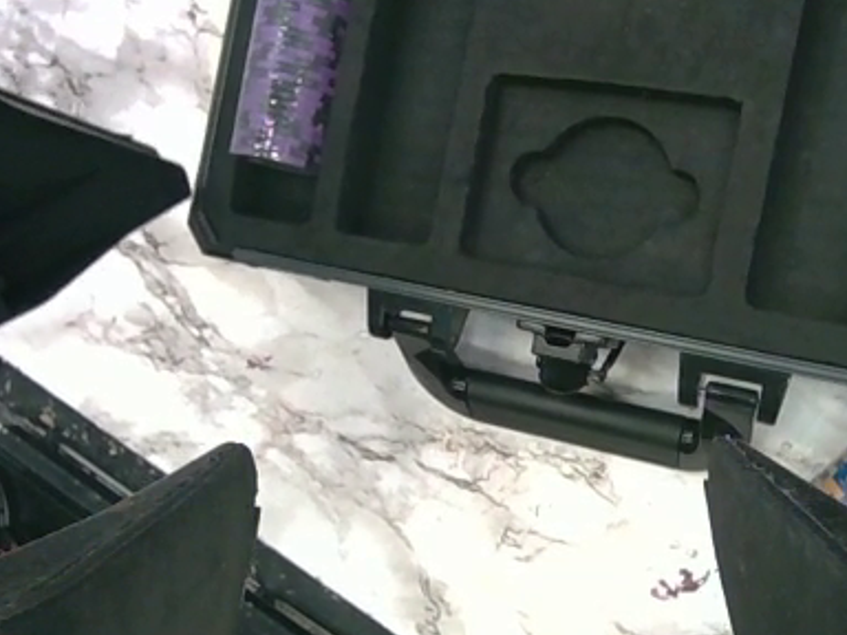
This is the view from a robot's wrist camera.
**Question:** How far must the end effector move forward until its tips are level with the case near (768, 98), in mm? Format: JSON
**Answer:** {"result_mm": 164}

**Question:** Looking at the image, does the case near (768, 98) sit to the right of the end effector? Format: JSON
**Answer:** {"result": true}

